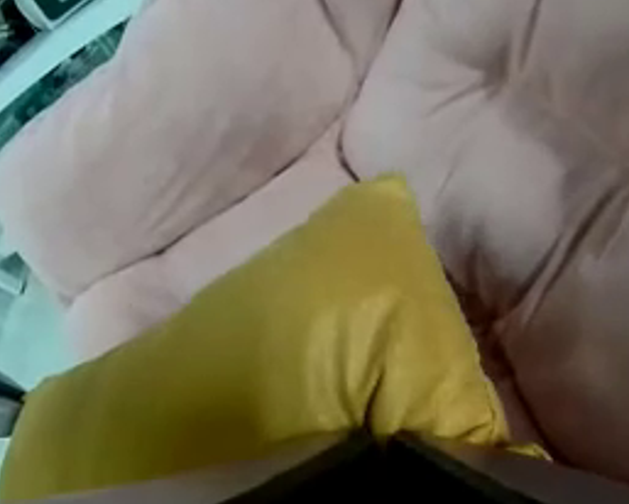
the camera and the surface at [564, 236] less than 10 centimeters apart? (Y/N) N.
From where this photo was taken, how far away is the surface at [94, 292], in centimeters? 36.9 centimeters.
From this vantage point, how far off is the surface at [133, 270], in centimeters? 36.3 centimeters.
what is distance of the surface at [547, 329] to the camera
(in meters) 0.172 meters.
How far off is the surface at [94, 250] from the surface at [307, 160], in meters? 0.227 meters.
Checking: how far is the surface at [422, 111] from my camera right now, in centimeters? 25.0 centimeters.
